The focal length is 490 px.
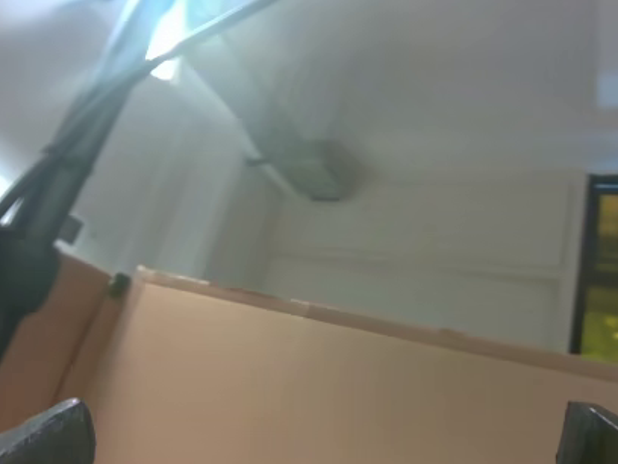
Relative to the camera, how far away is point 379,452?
878 millimetres

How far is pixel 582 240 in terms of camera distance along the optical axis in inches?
100.12

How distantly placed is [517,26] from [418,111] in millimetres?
701

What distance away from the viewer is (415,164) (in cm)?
302.6

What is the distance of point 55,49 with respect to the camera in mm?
2444

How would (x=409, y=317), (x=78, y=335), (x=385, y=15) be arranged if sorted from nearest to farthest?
(x=78, y=335)
(x=385, y=15)
(x=409, y=317)

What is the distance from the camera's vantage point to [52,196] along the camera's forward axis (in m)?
0.221

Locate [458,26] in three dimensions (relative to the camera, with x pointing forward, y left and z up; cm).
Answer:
(219.9, -67.6, 92.6)

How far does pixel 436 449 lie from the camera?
84.4 cm

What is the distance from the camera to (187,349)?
3.736ft

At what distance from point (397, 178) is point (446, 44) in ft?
3.306

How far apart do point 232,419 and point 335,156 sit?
2.332 metres

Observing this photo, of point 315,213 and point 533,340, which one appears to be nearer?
point 533,340

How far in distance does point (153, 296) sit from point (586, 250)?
2.313 m

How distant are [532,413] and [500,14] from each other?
183.0cm

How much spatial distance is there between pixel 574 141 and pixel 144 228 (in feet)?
7.971

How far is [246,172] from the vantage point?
10.235 ft

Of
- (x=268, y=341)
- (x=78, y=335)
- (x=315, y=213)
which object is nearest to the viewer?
(x=268, y=341)

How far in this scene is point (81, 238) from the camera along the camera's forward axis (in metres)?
2.669

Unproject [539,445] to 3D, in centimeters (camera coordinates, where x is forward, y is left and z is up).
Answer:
(78.6, -38.6, -35.5)

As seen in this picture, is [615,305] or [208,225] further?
[208,225]

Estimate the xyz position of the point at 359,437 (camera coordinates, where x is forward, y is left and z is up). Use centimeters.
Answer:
(90.5, -9.6, -38.5)

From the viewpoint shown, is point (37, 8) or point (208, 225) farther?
point (208, 225)
